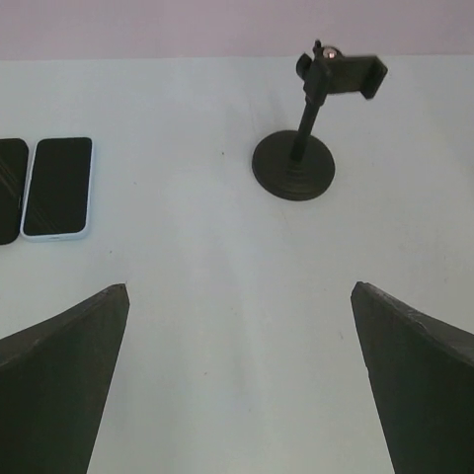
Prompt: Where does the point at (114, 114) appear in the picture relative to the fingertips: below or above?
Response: The point at (114, 114) appears above the fingertips in the picture.

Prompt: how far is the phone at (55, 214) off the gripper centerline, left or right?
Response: Maybe 216 mm to the left.

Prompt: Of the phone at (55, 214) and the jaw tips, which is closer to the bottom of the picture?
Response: The jaw tips are closer to the bottom edge than the phone at (55, 214).

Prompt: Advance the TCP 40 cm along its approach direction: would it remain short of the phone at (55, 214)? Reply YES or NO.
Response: NO

